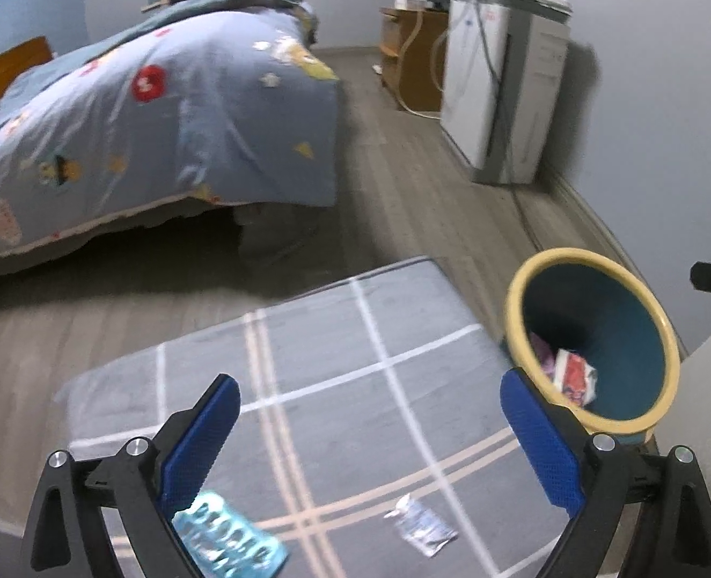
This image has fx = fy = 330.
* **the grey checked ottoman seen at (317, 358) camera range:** 33.7 cm
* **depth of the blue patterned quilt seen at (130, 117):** 45.6 cm
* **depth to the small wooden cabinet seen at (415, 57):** 115.4 cm
